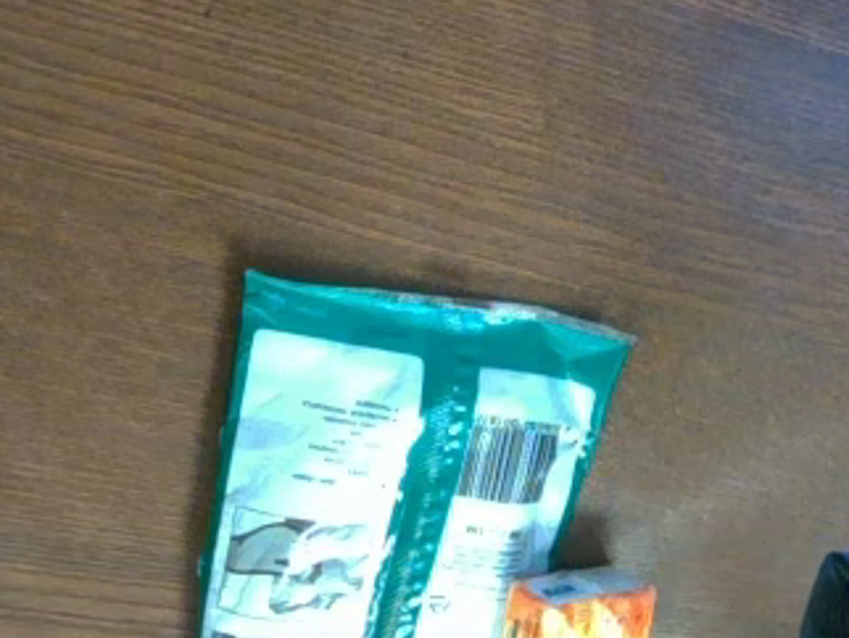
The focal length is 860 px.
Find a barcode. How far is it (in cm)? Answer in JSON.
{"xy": [512, 446], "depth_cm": 30.7}
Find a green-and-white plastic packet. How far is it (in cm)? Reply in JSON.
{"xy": [417, 402], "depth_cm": 29.6}
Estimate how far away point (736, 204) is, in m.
0.319
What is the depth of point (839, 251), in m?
0.328
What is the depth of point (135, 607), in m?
0.316
